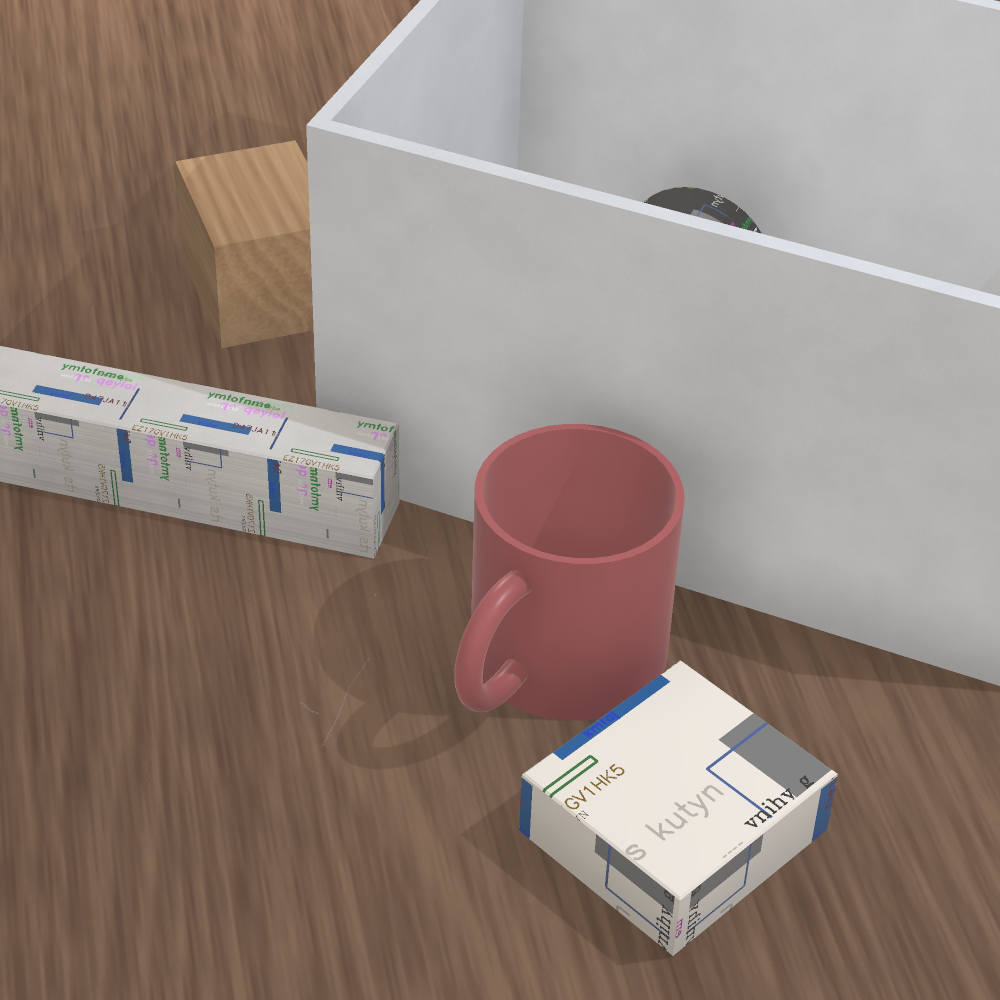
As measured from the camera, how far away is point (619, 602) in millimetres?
813

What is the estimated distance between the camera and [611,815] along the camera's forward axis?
30.56 inches

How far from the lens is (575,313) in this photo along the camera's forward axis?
33.06 inches

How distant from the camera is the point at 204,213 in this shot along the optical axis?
991 mm

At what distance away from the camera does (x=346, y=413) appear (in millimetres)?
911

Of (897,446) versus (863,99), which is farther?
(863,99)

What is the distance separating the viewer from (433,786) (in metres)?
0.825

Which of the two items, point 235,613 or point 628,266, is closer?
point 628,266

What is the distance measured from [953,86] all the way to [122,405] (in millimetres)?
363

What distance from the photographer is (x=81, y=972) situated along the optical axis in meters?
0.761

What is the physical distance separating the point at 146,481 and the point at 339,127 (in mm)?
174

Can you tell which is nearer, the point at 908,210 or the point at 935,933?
the point at 935,933

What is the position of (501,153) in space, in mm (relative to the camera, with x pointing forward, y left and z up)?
(1029, -1, 156)

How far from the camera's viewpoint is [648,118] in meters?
1.010

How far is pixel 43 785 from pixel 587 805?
19.8 cm

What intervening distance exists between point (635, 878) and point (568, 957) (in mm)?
36

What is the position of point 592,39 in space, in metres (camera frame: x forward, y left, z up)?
(0.996, -0.040, 0.201)
